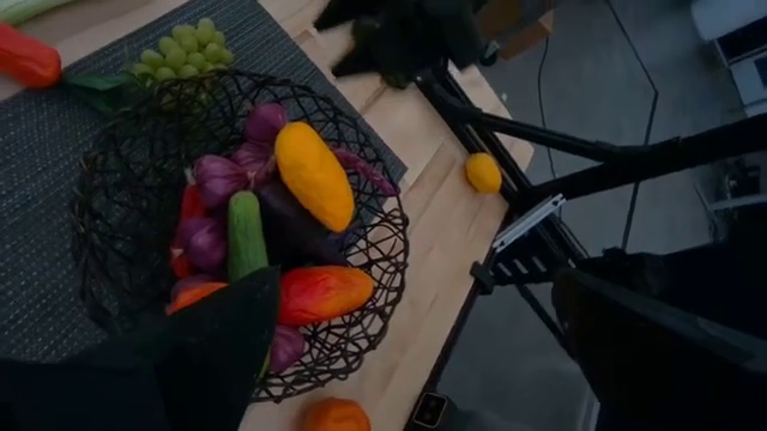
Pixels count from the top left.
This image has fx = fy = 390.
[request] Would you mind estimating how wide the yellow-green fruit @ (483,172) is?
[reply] It's about 5.9 cm across.
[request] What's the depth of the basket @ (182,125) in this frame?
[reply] Depth: 38.7 cm.
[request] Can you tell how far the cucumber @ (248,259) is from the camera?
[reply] Roughly 34.1 cm.
